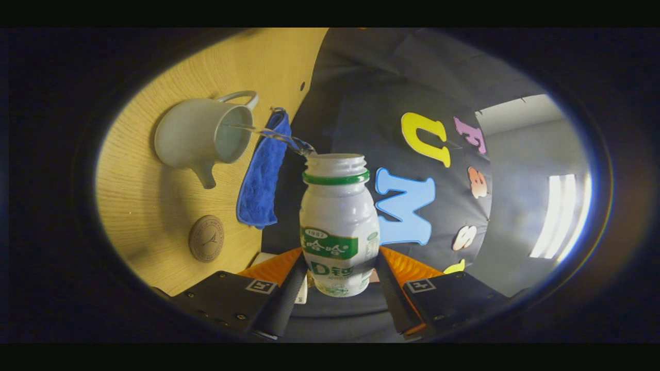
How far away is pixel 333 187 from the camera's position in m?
0.087

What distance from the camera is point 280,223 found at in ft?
1.639

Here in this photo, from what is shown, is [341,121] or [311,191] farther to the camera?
[341,121]

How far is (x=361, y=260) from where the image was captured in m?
0.105

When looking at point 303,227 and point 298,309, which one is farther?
point 298,309

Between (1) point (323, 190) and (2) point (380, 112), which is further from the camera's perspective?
(2) point (380, 112)

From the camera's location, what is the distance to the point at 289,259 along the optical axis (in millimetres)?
115

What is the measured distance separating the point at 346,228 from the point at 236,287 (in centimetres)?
7.9

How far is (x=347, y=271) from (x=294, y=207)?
408 mm

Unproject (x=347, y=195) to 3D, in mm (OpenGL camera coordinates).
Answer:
(10, 2, -89)

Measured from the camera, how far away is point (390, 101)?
1.558ft

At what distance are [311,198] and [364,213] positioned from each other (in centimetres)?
3.4

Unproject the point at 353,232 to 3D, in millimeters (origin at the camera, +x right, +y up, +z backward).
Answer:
(14, -23, -92)

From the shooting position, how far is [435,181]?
1.702 ft

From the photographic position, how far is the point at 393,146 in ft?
1.673

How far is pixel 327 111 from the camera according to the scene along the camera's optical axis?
486 mm

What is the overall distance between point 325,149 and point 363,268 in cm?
47.9

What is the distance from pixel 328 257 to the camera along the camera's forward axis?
0.100 meters

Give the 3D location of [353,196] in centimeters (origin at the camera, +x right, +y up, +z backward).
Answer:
(1.3, 0.1, -9.1)

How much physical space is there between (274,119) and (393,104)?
1.593ft

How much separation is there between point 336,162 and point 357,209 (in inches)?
1.31
